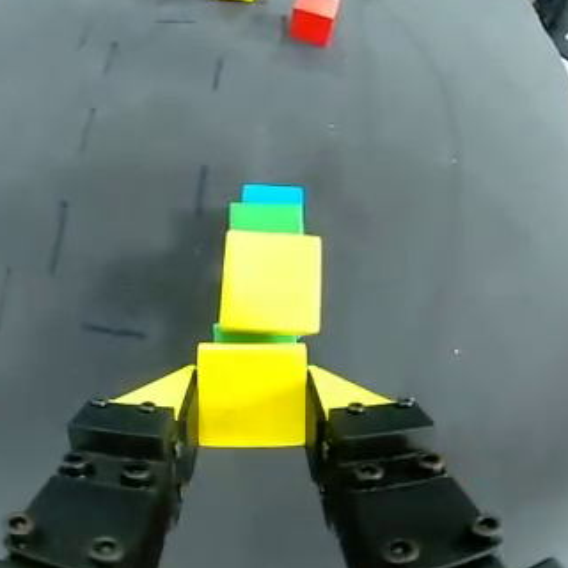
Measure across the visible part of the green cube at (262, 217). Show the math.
Actual size: about 3.0 cm
Edges: (229, 217), (302, 219)
Apparent size = sqrt((302 - 229)^2 + (219 - 217)^2) = 73 px
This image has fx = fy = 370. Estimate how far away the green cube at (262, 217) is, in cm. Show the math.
Depth = focal length * actual size / apparent size = 370 * 3.0 / 73 = 15.2 cm
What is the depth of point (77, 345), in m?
0.184
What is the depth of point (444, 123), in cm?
24.5
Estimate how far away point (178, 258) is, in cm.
20.4
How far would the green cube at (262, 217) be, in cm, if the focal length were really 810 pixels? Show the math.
Depth = focal length * actual size / apparent size = 810 * 3.0 / 73 = 33.3 cm
